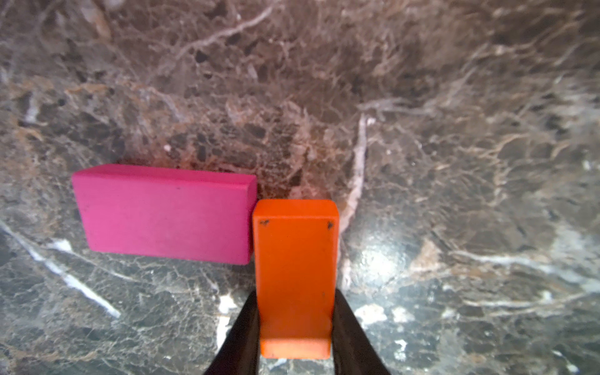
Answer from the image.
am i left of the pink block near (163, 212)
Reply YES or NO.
NO
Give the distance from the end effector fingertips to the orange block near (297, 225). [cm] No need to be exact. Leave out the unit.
4
